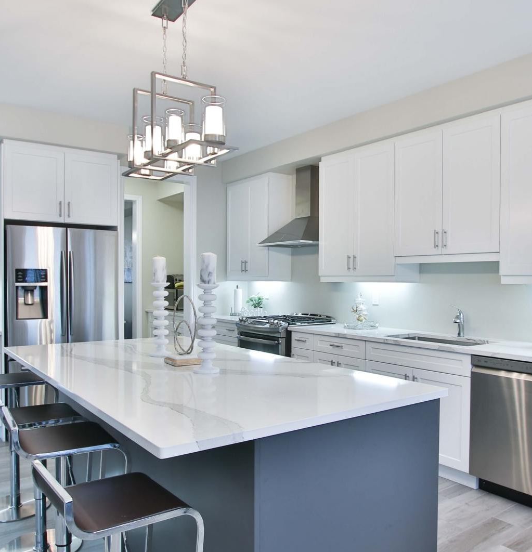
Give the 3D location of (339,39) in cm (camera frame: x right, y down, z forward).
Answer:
(41, -132, 288)

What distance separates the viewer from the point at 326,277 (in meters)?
4.55

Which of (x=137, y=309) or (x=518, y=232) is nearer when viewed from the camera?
(x=518, y=232)

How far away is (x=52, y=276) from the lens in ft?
14.0

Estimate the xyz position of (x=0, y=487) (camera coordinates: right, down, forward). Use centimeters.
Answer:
(-167, 133, 320)

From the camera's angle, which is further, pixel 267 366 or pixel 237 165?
pixel 237 165

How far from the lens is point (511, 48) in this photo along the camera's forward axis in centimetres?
295

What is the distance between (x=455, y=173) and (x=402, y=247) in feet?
2.16

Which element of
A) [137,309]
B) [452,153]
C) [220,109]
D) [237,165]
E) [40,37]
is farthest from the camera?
[137,309]

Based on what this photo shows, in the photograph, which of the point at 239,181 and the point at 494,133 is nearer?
the point at 494,133

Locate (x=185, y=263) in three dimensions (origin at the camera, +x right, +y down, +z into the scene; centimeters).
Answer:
(-90, -14, 571)

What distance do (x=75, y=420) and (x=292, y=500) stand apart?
1420 mm

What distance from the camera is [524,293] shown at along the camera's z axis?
3400mm

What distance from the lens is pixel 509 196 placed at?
313 centimetres

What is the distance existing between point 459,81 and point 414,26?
0.82 m

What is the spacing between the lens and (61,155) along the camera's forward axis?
437cm

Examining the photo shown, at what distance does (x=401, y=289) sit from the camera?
426cm

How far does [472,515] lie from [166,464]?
5.98ft

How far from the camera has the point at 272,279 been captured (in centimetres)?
531

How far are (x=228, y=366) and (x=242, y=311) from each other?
3.11 metres

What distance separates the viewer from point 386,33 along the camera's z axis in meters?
2.80

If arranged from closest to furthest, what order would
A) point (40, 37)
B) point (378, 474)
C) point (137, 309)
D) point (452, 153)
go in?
point (378, 474)
point (40, 37)
point (452, 153)
point (137, 309)

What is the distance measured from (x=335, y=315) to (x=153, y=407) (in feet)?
11.5
